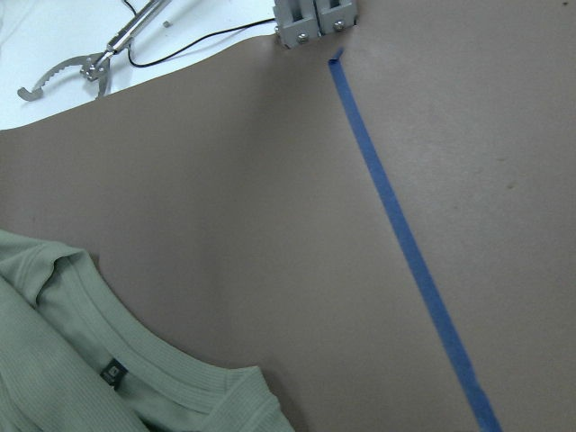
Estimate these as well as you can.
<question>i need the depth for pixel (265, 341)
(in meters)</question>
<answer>Roughly 0.256 m.</answer>
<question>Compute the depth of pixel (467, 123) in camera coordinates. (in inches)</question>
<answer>Roughly 11.6 in from the viewpoint.</answer>
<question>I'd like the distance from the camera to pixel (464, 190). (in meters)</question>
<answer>Its depth is about 0.272 m.</answer>
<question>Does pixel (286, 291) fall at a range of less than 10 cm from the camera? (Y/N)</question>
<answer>N.</answer>
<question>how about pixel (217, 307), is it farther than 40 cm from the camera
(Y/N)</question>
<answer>N.</answer>
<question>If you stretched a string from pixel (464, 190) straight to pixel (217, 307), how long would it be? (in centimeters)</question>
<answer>Close to 17.9 cm.</answer>
